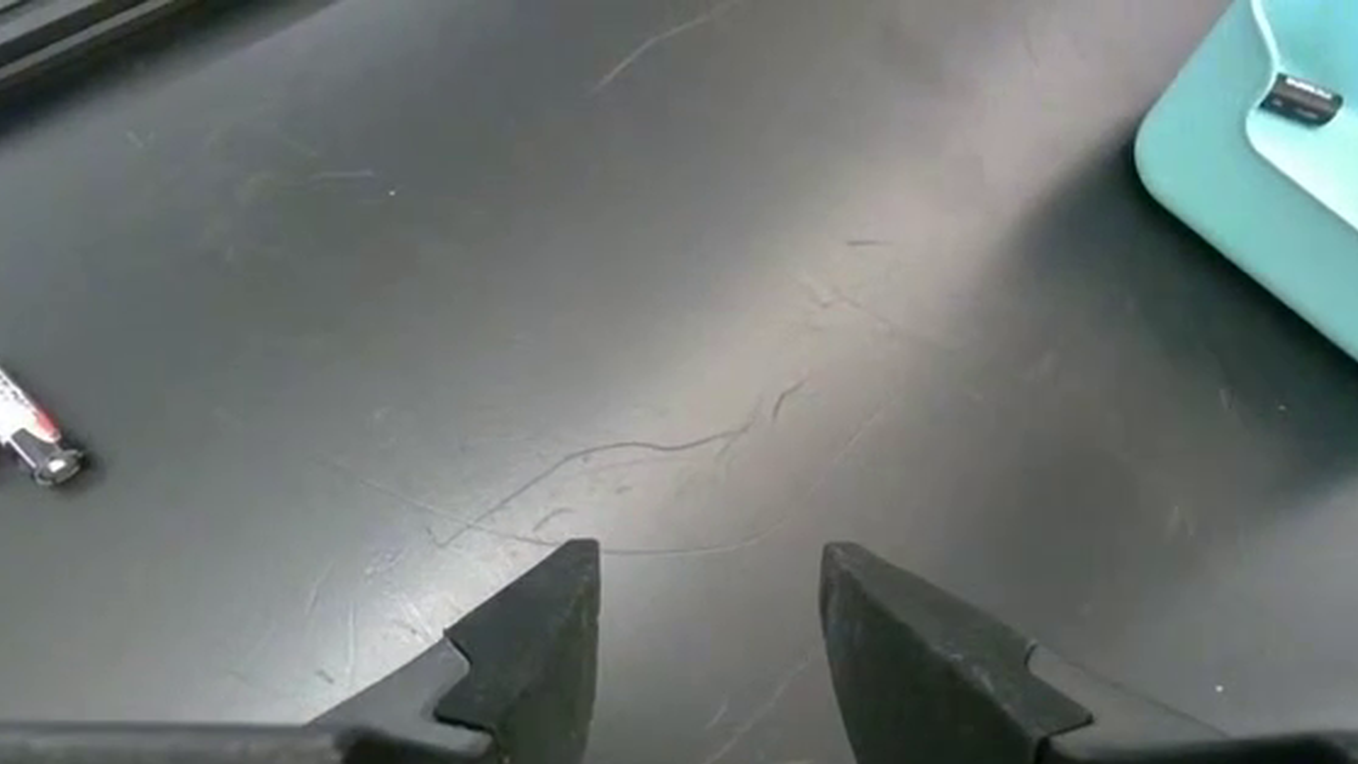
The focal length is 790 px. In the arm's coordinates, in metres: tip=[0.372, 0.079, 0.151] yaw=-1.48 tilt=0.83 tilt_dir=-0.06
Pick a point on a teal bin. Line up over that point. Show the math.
Teal bin: at (1283, 183)
Spot straight below the gripper: (595, 727)
Offset right in the image ≈ 0.247 m
Offset up in the image ≈ 0.190 m
Image right, in the arm's axes = (cos(yaw), sin(yaw)) = (cos(-1.48), sin(-1.48)) = (0.091, -0.996)
Image up, in the arm's axes = (-sin(yaw), cos(yaw)) = (0.996, 0.091)
Move = offset right × image right + offset up × image up = 0.247 × (0.091, -0.996) + 0.190 × (0.996, 0.091) = (0.212, -0.229) m
Goal = tip + move = (0.372, 0.079) + (0.212, -0.229) = (0.584, -0.150) m
Distance to move = √(0.212² + (-0.229)²) = 0.312 m
Lined up before moving (within 0.02 m)? 0.312 ≥ 0.02, so no
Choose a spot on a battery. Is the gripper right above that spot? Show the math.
Battery: at (25, 429)
Spot straight below the gripper: (595, 727)
Offset right in the image ≈ -0.178 m
Offset up in the image ≈ 0.077 m
Image right, in the arm's axes = (cos(yaw), sin(yaw)) = (cos(-1.48), sin(-1.48)) = (0.091, -0.996)
Image up, in the arm's axes = (-sin(yaw), cos(yaw)) = (0.996, 0.091)
Move = offset right × image right + offset up × image up = -0.178 × (0.091, -0.996) + 0.077 × (0.996, 0.091) = (0.060, 0.184) m
Goal = tip + move = (0.372, 0.079) + (0.060, 0.184) = (0.432, 0.263) m
Distance to move = √(0.060² + 0.184²) = 0.194 m
Lined up (within 0.02 m)? 0.194 ≥ 0.02, so no
